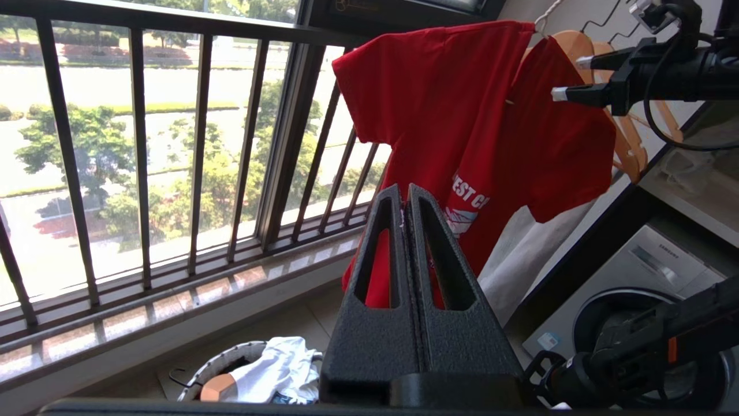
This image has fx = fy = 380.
What's the distance from my viewpoint to the spot at pixel 562,344? Use cm. Just the number.
153.5
Which has the larger distance to the camera, the spot at pixel 259,153 or the spot at pixel 63,198?
spot at pixel 259,153
Can you tell how far the spot at pixel 18,383 is from the camera? Use cm. Just the number.
86.0
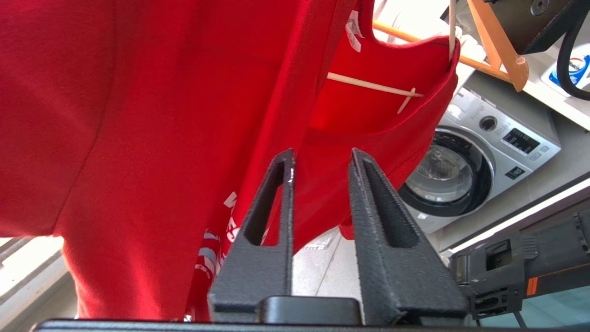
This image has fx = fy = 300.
What's the distance from my viewpoint to the spot at pixel 19,305? Use cm. Just the number.
81.6
Which has the larger distance to the camera, the spot at pixel 18,304 or the spot at pixel 556,118?
spot at pixel 556,118
Can you tell how far the spot at pixel 560,136 is from the camera? Use cm. Just the number.
119.6
